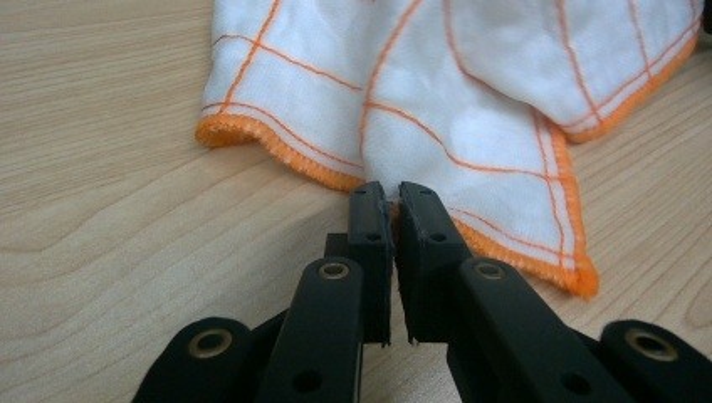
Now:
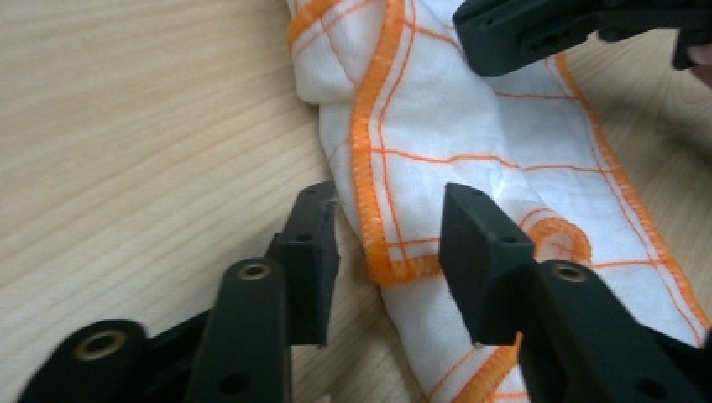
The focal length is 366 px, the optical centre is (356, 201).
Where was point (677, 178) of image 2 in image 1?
out of view
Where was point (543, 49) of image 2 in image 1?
moved
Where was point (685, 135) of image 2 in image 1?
out of view
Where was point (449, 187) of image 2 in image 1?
on the gripper
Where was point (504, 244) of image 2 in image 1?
on the gripper
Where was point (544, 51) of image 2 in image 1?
moved
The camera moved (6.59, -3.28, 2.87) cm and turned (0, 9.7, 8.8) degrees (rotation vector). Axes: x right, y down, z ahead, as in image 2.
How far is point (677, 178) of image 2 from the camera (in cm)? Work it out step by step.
Match in image 1: out of view, so can't triangulate
Depth ≈ 18.4 cm
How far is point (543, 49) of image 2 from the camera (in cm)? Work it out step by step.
Match in image 1: it moved, so can't triangulate
Depth ≈ 13.1 cm
